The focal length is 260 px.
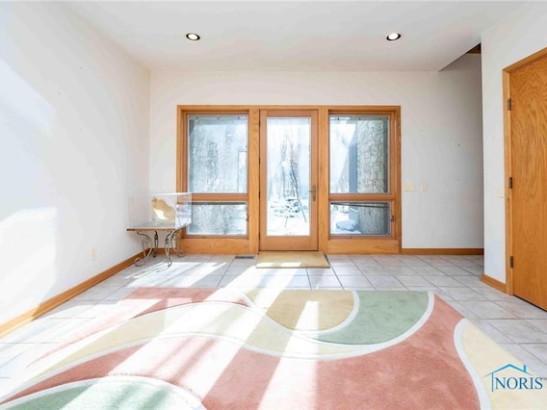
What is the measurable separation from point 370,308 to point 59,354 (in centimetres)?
209

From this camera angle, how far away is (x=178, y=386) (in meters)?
1.29

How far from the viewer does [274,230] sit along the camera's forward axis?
4.06m

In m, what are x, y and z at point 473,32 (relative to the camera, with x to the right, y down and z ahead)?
(2.15, -1.86, 2.73)

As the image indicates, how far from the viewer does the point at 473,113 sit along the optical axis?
3758mm

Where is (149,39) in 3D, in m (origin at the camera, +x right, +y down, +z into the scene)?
(-1.40, -1.87, 3.05)

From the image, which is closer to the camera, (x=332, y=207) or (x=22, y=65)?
(x=22, y=65)

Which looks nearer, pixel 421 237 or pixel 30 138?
pixel 30 138

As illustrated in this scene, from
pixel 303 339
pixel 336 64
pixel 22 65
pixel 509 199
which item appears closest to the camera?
pixel 303 339

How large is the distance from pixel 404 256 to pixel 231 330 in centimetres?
292

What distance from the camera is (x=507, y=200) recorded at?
95.0 inches

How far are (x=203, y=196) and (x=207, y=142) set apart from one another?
83 centimetres

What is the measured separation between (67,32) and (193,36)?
1.13 m

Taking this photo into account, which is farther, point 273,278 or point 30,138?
point 273,278

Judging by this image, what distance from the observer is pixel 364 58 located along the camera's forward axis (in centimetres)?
337

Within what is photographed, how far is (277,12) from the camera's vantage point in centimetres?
250

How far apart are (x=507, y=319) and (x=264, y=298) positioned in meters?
1.90

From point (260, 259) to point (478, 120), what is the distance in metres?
3.77

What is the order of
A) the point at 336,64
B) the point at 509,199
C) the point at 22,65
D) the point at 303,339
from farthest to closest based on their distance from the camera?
the point at 336,64
the point at 509,199
the point at 22,65
the point at 303,339

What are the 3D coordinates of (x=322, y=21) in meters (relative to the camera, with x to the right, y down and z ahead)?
(0.49, -1.84, 2.62)

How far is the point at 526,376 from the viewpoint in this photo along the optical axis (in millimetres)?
1297

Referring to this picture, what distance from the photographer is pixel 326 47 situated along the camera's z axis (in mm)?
3120

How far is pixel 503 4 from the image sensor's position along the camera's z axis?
2269mm
